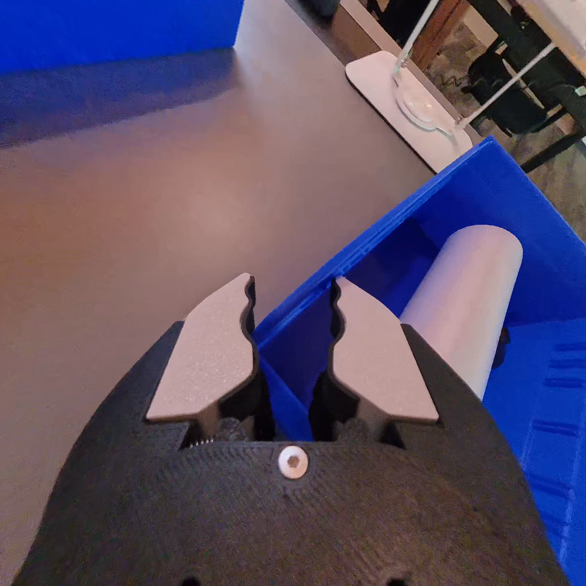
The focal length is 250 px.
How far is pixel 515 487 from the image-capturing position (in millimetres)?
50

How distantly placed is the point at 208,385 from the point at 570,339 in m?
0.348

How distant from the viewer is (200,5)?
0.747 ft

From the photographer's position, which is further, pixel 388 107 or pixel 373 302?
pixel 388 107

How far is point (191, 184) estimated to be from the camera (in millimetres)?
213

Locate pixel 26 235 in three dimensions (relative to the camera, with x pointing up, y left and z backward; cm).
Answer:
(3.7, 17.1, -15.8)

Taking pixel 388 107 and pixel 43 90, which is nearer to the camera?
pixel 43 90

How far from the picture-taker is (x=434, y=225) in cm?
29.5

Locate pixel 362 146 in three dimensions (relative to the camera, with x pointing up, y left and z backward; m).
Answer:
(0.191, -0.091, -0.320)

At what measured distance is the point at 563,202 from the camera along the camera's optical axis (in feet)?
7.713

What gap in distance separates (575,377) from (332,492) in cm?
29.9

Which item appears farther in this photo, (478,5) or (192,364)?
(478,5)

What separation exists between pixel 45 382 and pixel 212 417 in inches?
5.61

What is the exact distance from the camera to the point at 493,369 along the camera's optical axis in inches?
10.63

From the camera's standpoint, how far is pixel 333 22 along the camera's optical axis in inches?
15.46

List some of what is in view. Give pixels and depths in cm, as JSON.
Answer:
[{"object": "blue bin", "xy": [508, 203], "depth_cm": 23.9}, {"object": "white bottle", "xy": [466, 294], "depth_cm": 17.9}]

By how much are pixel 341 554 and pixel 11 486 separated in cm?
17.9

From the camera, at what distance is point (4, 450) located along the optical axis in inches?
4.96
